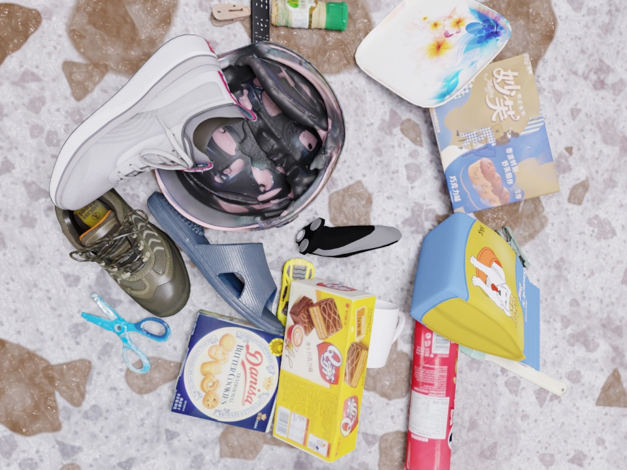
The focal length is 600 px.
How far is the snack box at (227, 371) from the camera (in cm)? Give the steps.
Opposite edges: (243, 321), (219, 422)
Actual size across the line of sight ~ 15.1 cm
Size in pixels = sqrt((243 - 219)**2 + (422 - 321)**2) = 104 px
Distance from the camera = focal length * actual size / size in pixels = 600 * 15.1 / 104 = 87.1 cm
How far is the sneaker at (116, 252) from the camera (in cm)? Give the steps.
Opposite edges: (56, 207), (185, 305)
Actual size across the line of sight ~ 21.3 cm
Size in pixels = sqrt((185 - 56)**2 + (305 - 207)**2) = 162 px
Distance from the camera = focal length * actual size / size in pixels = 600 * 21.3 / 162 = 78.9 cm
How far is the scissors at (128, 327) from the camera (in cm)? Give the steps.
Opposite edges: (91, 295), (168, 337)
Actual size across the line of sight ~ 12.4 cm
Size in pixels = sqrt((168 - 91)**2 + (337 - 295)**2) = 88 px
Distance from the camera = focal length * actual size / size in pixels = 600 * 12.4 / 88 = 84.5 cm
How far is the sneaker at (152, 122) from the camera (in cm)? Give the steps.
Opposite edges: (56, 206), (216, 54)
Actual size across the line of sight ~ 26.0 cm
Size in pixels = sqrt((216 - 56)**2 + (206 - 54)**2) = 221 px
Distance from the camera = focal length * actual size / size in pixels = 600 * 26.0 / 221 = 70.6 cm
